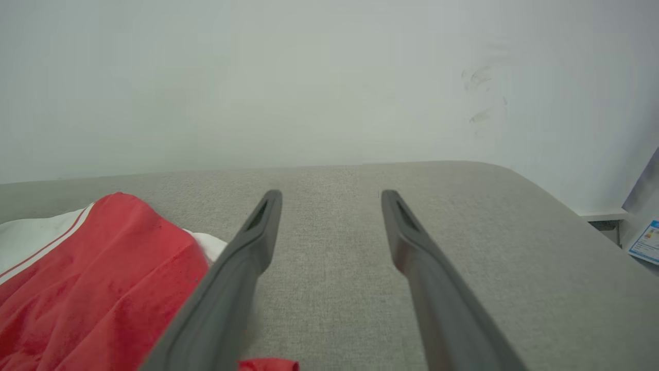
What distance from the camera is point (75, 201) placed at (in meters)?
0.341

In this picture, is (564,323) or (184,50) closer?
(564,323)

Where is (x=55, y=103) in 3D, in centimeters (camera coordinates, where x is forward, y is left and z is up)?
(53.7, 62.1, 18.1)

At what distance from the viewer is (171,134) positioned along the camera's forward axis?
57.3cm

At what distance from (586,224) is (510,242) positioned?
0.121 m

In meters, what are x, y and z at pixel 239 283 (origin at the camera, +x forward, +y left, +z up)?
(0.069, 0.025, -0.028)

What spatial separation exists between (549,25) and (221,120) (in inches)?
27.56

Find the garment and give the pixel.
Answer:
[103,268]

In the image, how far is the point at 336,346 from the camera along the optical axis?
168 mm

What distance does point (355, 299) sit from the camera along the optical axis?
0.196m

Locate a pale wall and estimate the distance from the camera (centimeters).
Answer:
(309, 78), 51.7 centimeters

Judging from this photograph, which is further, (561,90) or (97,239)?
(561,90)

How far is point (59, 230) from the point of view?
0.902 ft

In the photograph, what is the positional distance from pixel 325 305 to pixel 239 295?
142 mm

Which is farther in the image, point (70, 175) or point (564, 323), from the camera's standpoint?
point (70, 175)

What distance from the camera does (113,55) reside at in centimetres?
49.1

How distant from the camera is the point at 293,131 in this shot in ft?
1.876

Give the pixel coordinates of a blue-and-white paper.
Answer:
(647, 242)

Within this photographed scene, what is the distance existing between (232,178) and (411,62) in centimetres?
41.2

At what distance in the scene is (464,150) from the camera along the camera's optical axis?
23.48 inches
